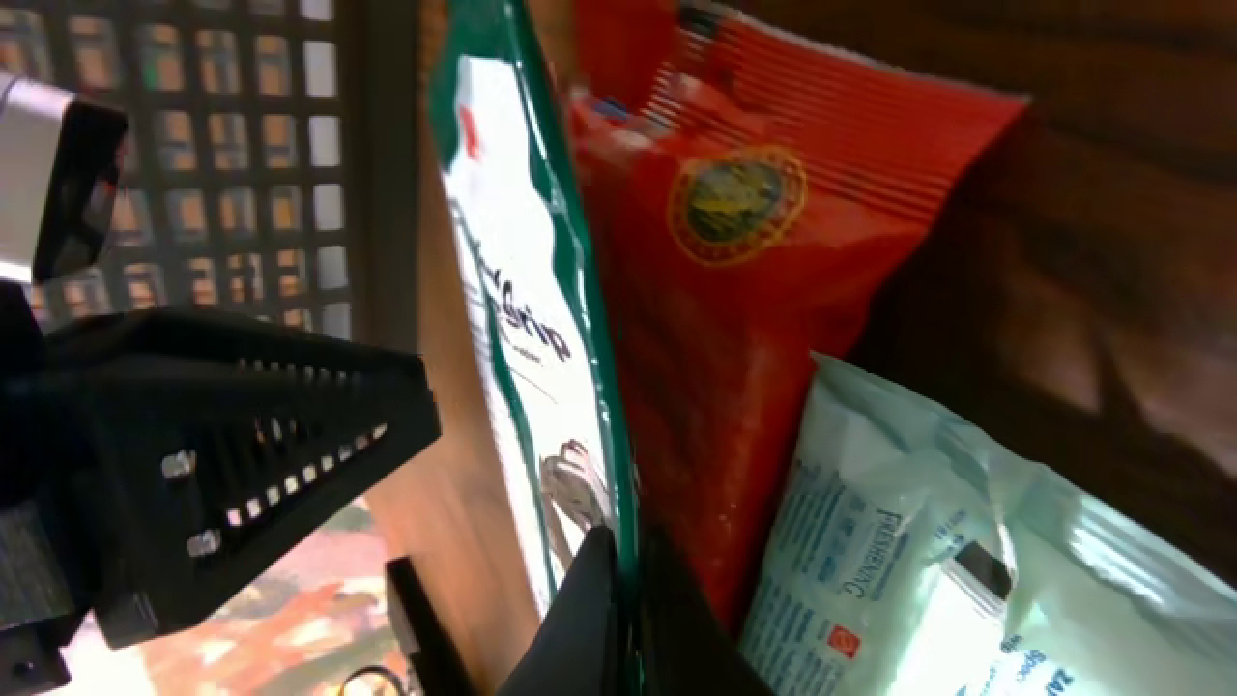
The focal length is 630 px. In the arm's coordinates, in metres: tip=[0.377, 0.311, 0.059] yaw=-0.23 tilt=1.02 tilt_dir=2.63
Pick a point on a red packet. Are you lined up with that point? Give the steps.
Red packet: at (776, 252)
Spot straight below the gripper: (811, 507)
Gap right in the image ≈ -0.006 m
Gap up in the image ≈ 0.048 m
Image right, in the arm's axes = (cos(yaw), sin(yaw)) = (cos(-0.23), sin(-0.23)) = (0.974, -0.228)
Image up, in the arm's axes = (-sin(yaw), cos(yaw)) = (0.228, 0.974)
Move = gap right · image right + gap up · image up = -0.006 · (0.974, -0.228) + 0.048 · (0.228, 0.974) = (0.005, 0.048) m
Target = tip + move = (0.377, 0.311) + (0.005, 0.048) = (0.382, 0.359) m
Distance to move = √(0.005² + 0.048²) = 0.048 m
Lined up (within 0.02 m)? 0.048 ≥ 0.02, so no
